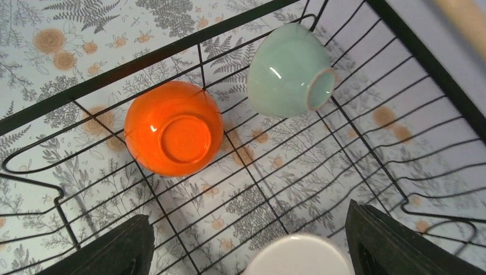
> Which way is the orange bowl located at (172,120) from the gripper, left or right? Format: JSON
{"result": "left"}
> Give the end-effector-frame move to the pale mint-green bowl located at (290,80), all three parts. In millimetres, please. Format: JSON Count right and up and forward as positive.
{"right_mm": 45, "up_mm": 13, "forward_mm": 207}
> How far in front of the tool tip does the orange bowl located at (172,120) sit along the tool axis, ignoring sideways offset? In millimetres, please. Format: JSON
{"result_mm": 157}
